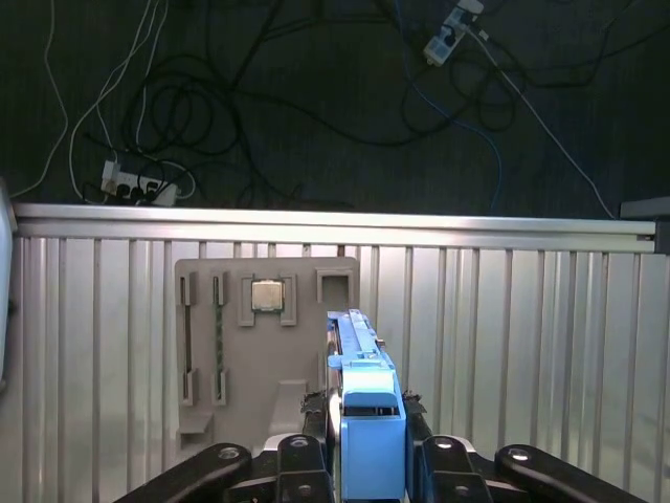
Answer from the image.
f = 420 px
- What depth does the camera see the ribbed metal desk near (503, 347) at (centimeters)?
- 49.0 centimeters
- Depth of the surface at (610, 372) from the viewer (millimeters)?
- 497 millimeters
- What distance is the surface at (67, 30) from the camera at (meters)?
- 1.275 meters
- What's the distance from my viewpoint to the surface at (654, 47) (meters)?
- 1.328 meters
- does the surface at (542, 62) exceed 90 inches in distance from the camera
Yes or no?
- no
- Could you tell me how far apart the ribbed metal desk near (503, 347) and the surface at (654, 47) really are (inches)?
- 55.9 inches
